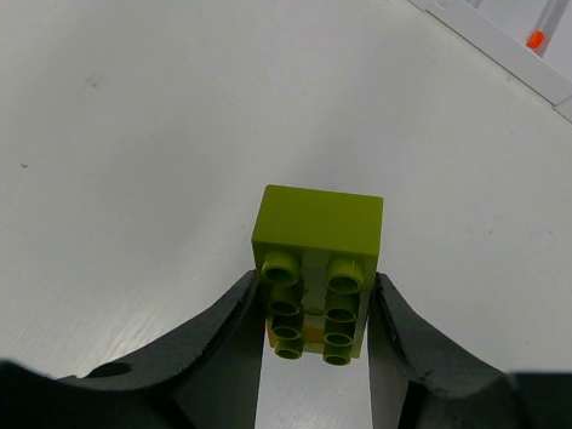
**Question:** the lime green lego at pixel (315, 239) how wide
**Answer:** 0.030m

